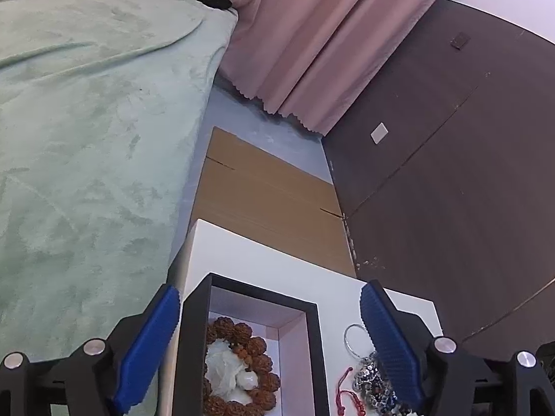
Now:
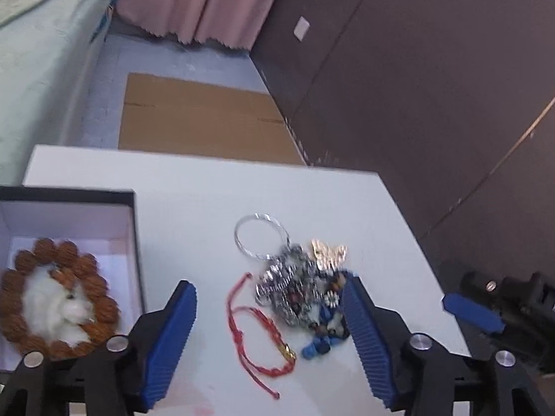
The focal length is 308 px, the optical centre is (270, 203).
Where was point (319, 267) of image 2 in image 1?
hidden
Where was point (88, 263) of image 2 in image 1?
[261, 345]
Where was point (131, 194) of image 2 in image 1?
[312, 306]
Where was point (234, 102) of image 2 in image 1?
[302, 185]
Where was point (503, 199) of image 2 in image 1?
[520, 332]
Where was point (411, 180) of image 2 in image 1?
[446, 301]
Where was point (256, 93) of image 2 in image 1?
[322, 182]
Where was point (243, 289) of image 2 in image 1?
[346, 378]
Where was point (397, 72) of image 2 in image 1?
[458, 202]
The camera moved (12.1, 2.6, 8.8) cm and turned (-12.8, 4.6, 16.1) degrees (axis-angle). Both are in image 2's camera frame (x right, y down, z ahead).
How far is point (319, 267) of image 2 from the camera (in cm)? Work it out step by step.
Same point in image 1: hidden, so can't triangulate
Depth ≈ 28.4 cm
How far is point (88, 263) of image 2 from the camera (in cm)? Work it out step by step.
Same point in image 1: (261, 345)
Lens distortion: too large to triangulate
Depth ≈ 17.9 cm
